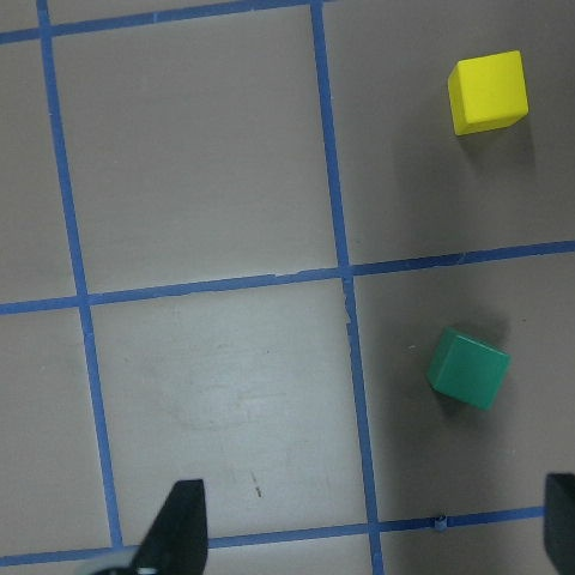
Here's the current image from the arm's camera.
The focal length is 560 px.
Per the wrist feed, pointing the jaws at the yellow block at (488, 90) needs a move up.
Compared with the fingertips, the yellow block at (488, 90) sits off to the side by 112 mm right.
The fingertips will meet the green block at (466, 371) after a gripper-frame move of 99 mm right, 44 mm down and 294 mm forward.
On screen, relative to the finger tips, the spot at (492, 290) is higher.
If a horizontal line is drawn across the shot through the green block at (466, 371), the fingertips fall below it.
